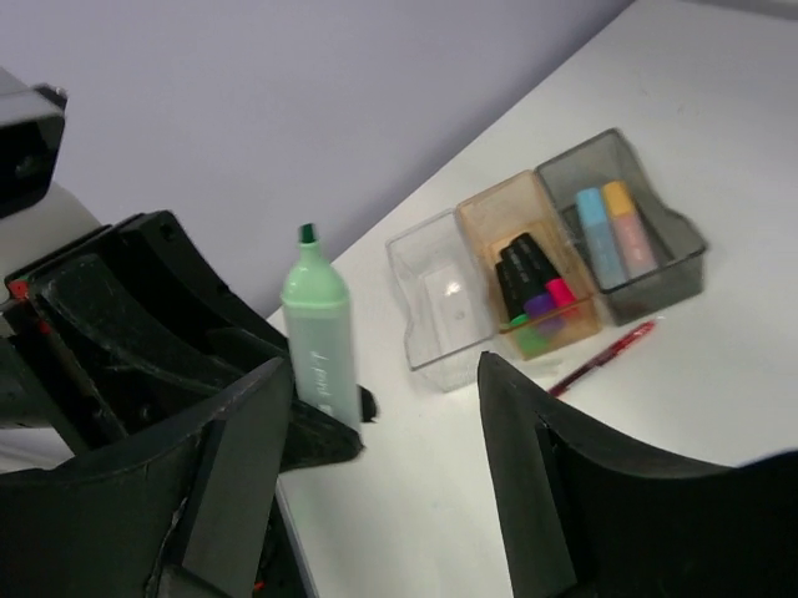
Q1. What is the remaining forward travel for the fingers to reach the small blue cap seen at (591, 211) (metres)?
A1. 0.276 metres

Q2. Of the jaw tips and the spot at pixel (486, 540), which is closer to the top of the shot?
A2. the jaw tips

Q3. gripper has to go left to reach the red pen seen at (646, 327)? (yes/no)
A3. no

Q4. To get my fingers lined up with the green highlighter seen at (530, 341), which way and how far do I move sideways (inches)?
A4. right by 4.4 inches

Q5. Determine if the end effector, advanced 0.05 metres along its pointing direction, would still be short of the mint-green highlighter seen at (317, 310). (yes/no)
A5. no

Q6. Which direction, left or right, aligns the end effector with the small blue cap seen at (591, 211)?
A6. right

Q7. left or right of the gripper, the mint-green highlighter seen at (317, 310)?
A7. left

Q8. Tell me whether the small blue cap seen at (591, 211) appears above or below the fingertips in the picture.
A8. above

